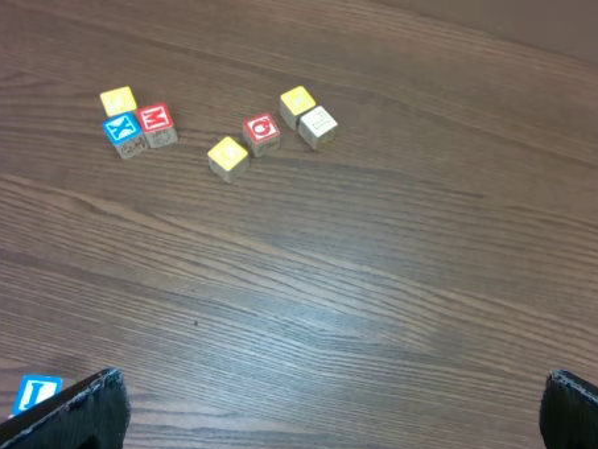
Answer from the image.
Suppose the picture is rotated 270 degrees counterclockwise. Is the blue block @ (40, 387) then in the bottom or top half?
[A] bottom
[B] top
B
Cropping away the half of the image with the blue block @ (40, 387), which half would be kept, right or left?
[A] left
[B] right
B
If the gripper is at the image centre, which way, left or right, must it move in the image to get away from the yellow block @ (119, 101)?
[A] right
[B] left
A
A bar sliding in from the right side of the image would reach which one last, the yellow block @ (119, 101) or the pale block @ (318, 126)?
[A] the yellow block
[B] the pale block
A
